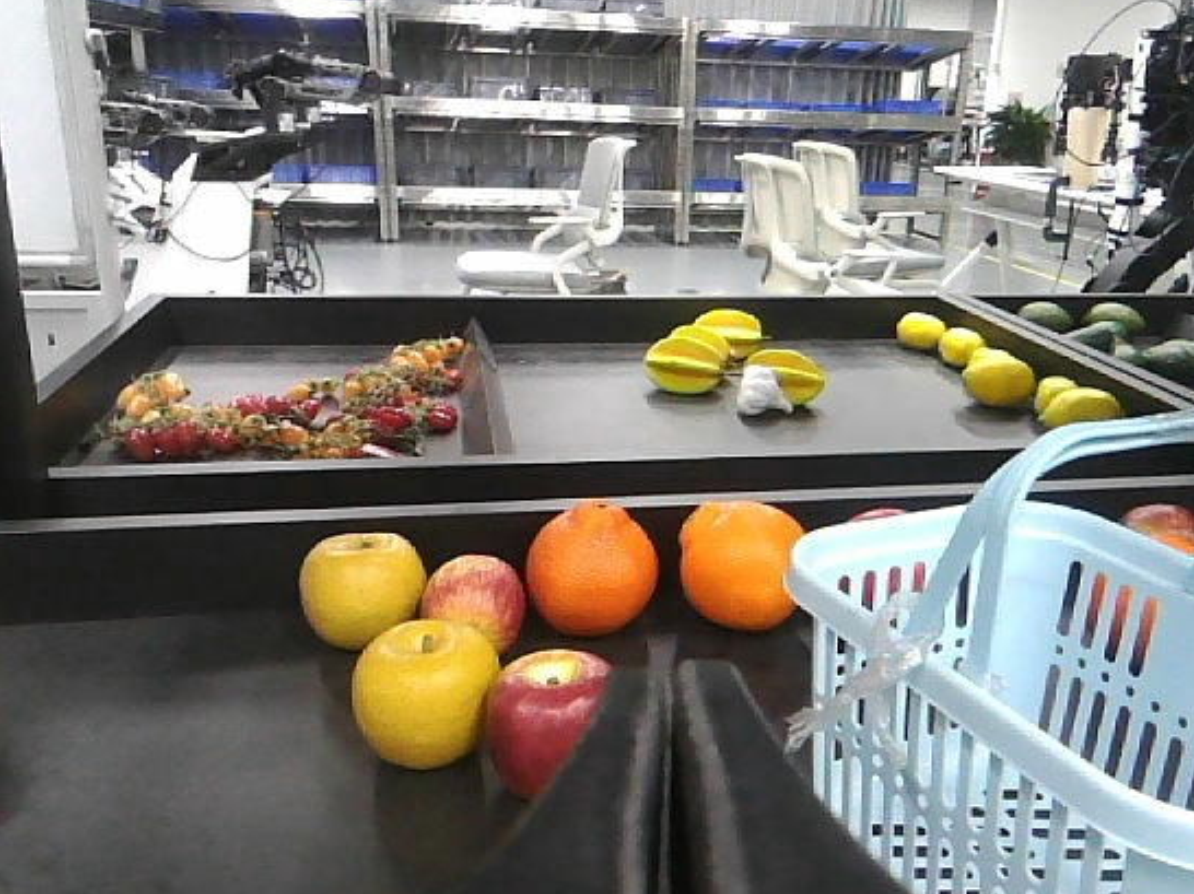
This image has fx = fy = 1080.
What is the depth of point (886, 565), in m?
0.56
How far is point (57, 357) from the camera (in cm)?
135.1
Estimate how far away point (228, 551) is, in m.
0.77
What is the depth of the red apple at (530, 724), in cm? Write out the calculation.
True size ≈ 7.7 cm
Edges: (503, 781), (568, 650)
Apparent size = sqrt((568 - 503)^2 + (781 - 650)^2) = 146 px
Depth = focal length * true size / apparent size = 1080 * 7.7 / 146 = 57.0 cm
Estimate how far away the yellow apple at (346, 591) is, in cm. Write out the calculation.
True size ≈ 7.7 cm
Edges: (300, 591), (420, 591)
Apparent size = 420 - 300 = 120 px
Depth = focal length * true size / apparent size = 1080 * 7.7 / 120 = 69.3 cm
